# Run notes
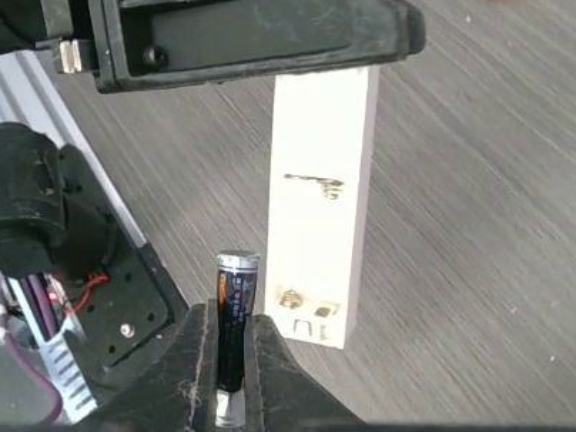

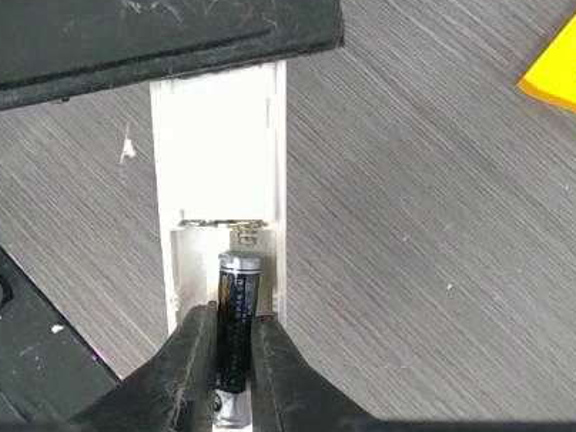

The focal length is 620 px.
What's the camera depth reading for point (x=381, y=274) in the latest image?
13.4 inches.

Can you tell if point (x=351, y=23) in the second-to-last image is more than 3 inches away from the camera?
Yes.

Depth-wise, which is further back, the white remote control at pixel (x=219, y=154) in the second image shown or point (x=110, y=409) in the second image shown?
The white remote control at pixel (x=219, y=154) in the second image shown.

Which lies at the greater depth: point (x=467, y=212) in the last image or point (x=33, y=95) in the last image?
Point (x=467, y=212) in the last image.

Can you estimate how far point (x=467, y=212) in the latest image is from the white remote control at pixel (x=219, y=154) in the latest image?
9.0 inches.

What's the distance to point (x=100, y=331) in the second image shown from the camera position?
14.1 inches.

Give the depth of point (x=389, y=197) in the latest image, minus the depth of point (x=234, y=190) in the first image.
-5.2 inches.

